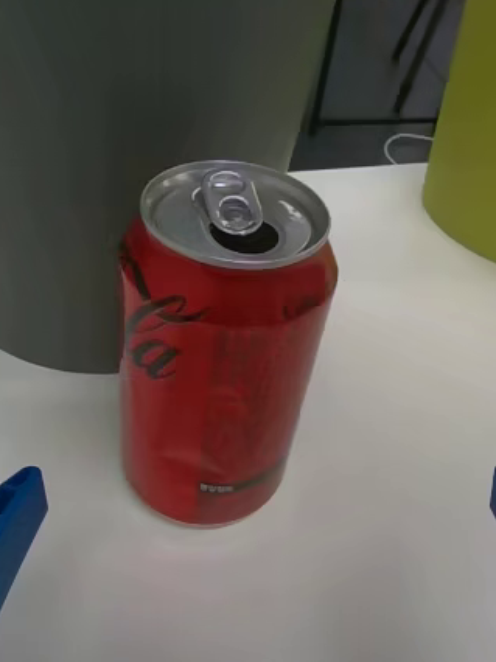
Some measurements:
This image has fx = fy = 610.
Camera-wise, pixel (434, 564) or pixel (419, 168), which is closer?
Answer:
Pixel (434, 564).
Looking at this photo, is the small red aluminium can @ (226, 345) or pixel (64, 372) farther from where the picture was taken?
Answer:
Pixel (64, 372).
Is pixel (299, 460) or is pixel (464, 145) the farther one from the camera?
Answer:
Pixel (464, 145).
Report the depth value at pixel (297, 460). (in inches)
Answer:
10.3 in.
Straight-line distance, pixel (299, 460) to the small red aluminium can @ (226, 345), in inches?
Answer:
4.4 in.
How far from the camera would you say pixel (258, 557) is, in inches?
Answer:
9.0 in.
Quick check: how far is pixel (297, 460) from pixel (434, 564), in inches?
Answer:
2.7 in.
